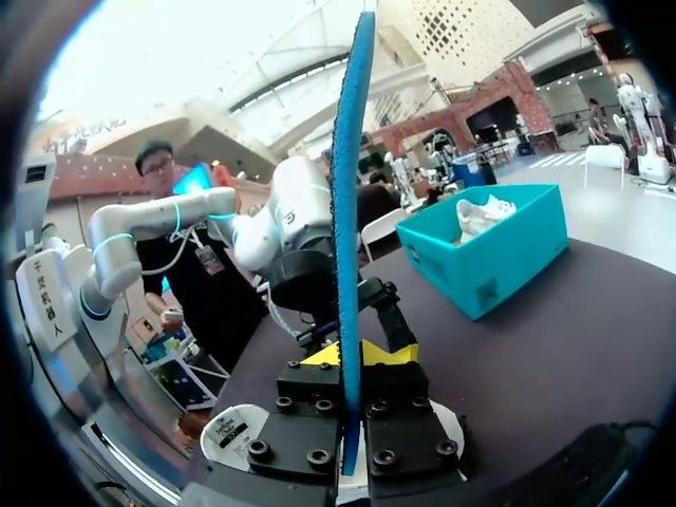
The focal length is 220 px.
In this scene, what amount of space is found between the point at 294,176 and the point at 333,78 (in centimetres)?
786.5

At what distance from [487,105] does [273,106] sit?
6.568 meters

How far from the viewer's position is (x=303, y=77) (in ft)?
17.696

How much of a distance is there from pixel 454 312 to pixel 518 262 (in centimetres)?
15.1

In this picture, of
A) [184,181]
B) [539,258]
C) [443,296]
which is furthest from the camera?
[184,181]

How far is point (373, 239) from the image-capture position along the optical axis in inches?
68.44

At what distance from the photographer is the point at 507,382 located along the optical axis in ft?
0.639

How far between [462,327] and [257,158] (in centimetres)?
750.7

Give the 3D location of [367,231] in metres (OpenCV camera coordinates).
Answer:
(0.101, -0.212, 1.690)

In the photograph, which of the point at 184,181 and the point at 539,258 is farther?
the point at 184,181

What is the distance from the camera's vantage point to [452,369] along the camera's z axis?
0.884ft

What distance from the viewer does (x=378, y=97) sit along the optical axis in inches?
218.65

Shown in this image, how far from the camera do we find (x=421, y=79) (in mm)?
4814

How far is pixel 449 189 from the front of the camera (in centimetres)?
442.8

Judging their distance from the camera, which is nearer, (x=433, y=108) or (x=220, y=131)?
(x=220, y=131)

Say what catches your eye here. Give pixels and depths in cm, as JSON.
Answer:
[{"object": "insole", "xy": [349, 211], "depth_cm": 6.3}]

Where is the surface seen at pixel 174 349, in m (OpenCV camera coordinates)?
(-1.569, 0.785, 1.358)

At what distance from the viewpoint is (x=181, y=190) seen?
116.8 cm
